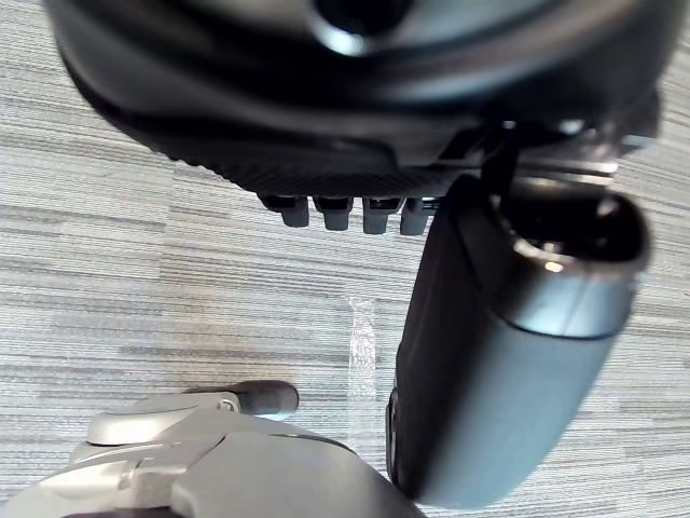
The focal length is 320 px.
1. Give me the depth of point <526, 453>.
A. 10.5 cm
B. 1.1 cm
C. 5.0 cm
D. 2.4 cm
C
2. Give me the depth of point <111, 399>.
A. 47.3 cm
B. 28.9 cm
A
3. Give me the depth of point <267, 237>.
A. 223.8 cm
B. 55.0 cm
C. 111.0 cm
B
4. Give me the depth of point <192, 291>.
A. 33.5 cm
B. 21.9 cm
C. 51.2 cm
C
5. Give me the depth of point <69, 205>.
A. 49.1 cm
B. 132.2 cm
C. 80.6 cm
A
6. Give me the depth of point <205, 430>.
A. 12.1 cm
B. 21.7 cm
A
